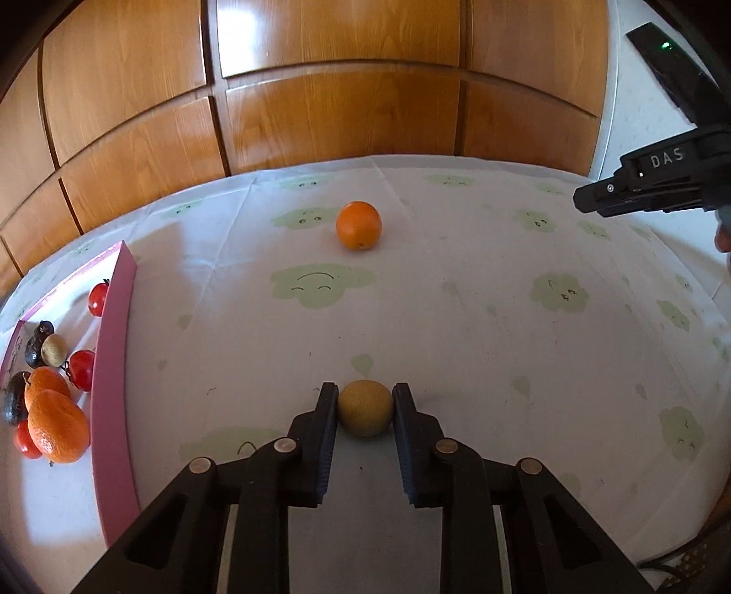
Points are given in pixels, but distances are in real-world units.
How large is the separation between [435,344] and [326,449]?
0.087m

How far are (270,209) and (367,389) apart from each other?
23.2 centimetres

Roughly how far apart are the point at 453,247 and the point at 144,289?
26.1 cm

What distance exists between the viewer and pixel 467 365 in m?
0.137

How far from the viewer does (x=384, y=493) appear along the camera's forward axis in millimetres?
95

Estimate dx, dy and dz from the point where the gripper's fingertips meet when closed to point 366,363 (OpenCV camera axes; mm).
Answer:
(2, -13, 9)

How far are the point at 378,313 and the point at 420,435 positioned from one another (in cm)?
9.2

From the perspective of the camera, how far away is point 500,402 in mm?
121

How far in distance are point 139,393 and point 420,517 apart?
0.159m

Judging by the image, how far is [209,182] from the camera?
1.233ft

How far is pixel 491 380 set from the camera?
12.9cm

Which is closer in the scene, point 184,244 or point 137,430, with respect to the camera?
point 137,430

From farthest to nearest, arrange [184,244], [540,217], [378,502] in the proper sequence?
[540,217] > [184,244] > [378,502]

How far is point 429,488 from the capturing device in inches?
2.41

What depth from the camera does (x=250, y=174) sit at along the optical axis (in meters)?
0.352

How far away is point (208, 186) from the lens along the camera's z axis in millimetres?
338

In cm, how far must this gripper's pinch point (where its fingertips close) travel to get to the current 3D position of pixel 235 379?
6.5

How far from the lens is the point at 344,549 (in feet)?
0.258

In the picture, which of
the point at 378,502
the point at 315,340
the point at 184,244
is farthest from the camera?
the point at 184,244

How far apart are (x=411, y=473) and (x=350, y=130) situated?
448mm

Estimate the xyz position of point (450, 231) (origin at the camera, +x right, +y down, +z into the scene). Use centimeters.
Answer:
(7.6, -7.5, 22.8)

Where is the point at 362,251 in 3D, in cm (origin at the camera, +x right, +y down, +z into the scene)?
(-0.1, -5.0, 20.7)

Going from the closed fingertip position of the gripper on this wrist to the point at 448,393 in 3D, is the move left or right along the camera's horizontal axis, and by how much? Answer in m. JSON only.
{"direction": "right", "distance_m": 0.041}

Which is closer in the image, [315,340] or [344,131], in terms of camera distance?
[315,340]

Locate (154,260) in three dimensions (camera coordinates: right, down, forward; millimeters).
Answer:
(-202, -56, 212)

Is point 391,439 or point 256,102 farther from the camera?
point 256,102

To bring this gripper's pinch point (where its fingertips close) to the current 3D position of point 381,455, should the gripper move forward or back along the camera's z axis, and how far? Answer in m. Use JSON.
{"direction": "back", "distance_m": 0.024}
